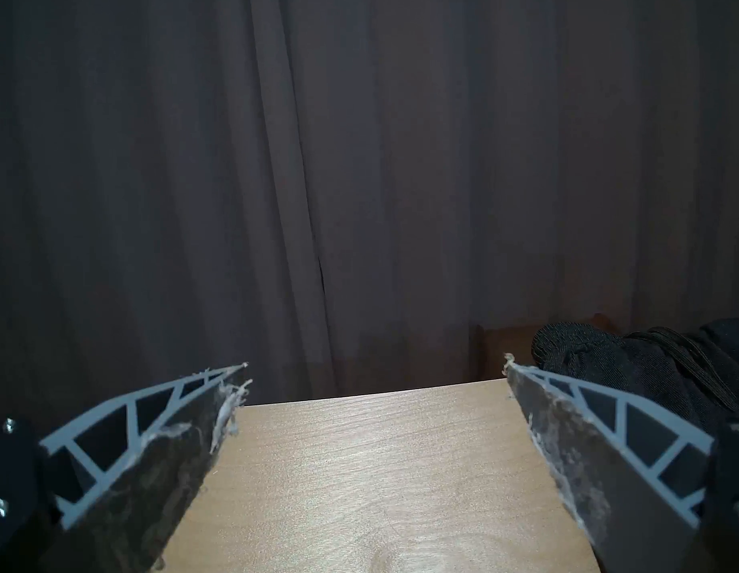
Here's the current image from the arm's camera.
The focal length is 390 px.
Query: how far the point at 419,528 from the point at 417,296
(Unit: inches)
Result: Looks like 33.1in.
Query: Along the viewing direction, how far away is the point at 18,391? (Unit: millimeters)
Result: Around 1155mm.
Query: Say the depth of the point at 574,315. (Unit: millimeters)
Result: Close to 1108mm.
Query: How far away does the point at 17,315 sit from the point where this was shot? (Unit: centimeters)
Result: Its depth is about 104.9cm.
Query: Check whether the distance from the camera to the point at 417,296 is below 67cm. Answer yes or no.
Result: No
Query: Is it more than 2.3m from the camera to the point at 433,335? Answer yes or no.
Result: No
